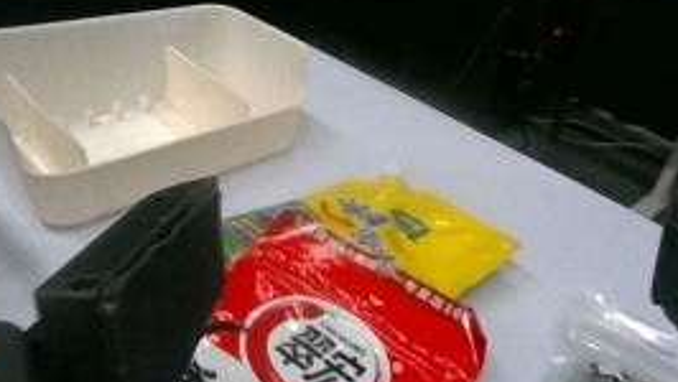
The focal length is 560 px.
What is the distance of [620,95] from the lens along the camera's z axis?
6.832ft

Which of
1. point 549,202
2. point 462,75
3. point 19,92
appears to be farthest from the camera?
point 462,75

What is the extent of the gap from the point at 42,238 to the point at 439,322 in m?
0.26

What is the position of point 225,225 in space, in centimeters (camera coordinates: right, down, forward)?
(-7.5, 2.3, 38.2)

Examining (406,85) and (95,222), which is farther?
(406,85)

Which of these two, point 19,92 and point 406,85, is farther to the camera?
point 406,85

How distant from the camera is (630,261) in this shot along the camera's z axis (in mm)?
424

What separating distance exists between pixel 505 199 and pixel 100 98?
0.36m

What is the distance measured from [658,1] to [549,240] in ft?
6.07

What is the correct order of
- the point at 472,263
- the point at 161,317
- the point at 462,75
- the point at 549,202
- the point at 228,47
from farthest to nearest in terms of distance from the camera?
1. the point at 462,75
2. the point at 228,47
3. the point at 549,202
4. the point at 472,263
5. the point at 161,317

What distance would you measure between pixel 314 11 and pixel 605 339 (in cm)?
151.7

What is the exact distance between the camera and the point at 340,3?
65.02 inches

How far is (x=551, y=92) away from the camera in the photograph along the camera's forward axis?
2074mm

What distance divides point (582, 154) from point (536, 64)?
0.36 meters

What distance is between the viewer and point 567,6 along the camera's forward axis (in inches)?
75.92

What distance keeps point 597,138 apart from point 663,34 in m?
0.43

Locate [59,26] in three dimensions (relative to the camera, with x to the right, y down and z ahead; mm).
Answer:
(-215, -127, 444)

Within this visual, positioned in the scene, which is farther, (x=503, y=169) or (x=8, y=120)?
(x=503, y=169)

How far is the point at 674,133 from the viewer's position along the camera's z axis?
1990 millimetres

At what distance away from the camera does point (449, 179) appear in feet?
1.63

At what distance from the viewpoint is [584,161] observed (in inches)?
74.25

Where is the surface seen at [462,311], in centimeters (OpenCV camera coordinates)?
(7.2, 7.0, 31.7)

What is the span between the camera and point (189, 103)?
20.01 inches
